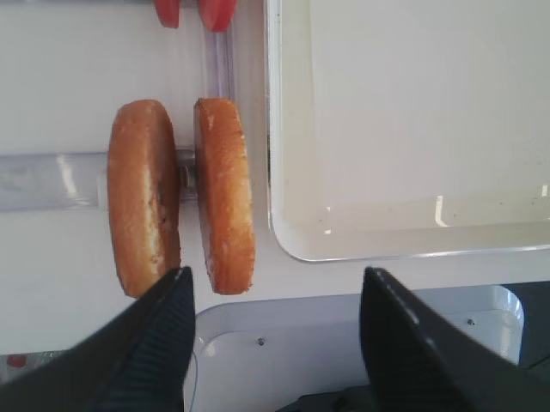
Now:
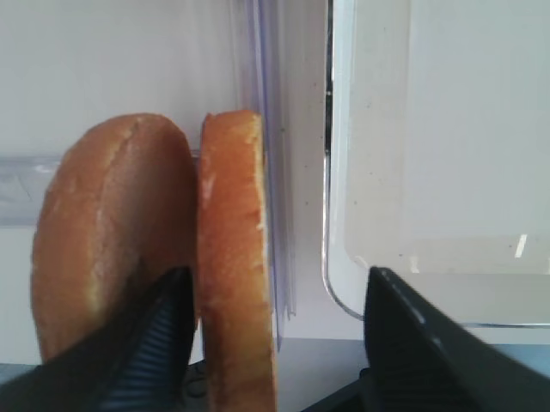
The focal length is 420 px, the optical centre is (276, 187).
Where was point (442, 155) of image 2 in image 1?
[340, 147]
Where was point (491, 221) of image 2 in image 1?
[376, 192]
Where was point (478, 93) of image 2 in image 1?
[357, 105]
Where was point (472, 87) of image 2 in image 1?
[353, 102]
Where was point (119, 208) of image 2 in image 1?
[152, 142]
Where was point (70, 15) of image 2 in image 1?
[91, 52]
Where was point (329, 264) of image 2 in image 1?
[272, 228]
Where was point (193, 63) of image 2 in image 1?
[176, 85]
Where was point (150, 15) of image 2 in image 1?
[148, 53]
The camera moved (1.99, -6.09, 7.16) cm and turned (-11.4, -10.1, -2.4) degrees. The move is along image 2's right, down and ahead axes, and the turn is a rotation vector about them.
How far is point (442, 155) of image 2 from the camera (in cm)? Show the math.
Same point in image 1: (340, 147)
Lens distortion: small
Corrected for the turn = (340, 147) rotated by (11.4, 10.1, 2.4) degrees = (427, 60)
Shift in y = 60 - 155 = -95 px
Pixels from centre = 60 - 187 = -127 px
Depth = (focal length * move down - pixels from centre * move ahead) / shift = (420 * (-6.09) - (-127) * 7.16) / (-95) = (-2557.8 - (-909.32)) / (-95) = -1648.48 / (-95) = 17.4 cm
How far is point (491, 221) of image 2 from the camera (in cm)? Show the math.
Same point in image 1: (376, 192)
Lens distortion: small
Corrected for the turn = (376, 192) rotated by (11.4, 10.1, 2.4) degrees = (463, 111)
Shift in y = 111 - 221 = -110 px
Pixels from centre = 111 - 187 = -76 px
Depth = (focal length * move down - pixels from centre * move ahead) / shift = (420 * (-6.09) - (-76) * 7.16) / (-110) = (-2557.8 - (-544.16)) / (-110) = -2013.64 / (-110) = 18.3 cm
